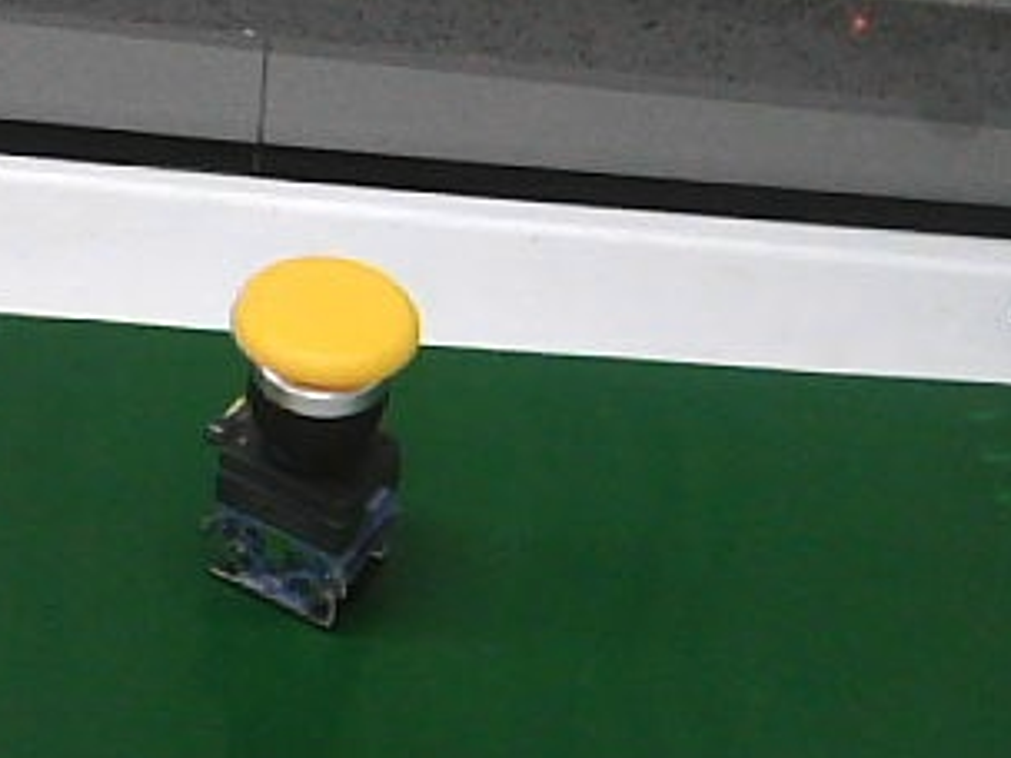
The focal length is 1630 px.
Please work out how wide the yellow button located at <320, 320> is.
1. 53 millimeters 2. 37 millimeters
2. 37 millimeters

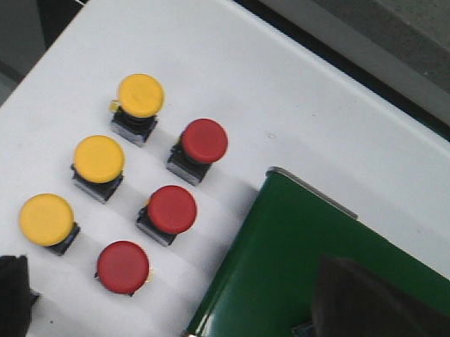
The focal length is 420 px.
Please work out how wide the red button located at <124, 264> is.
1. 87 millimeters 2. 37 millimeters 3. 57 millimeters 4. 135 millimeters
2. 37 millimeters

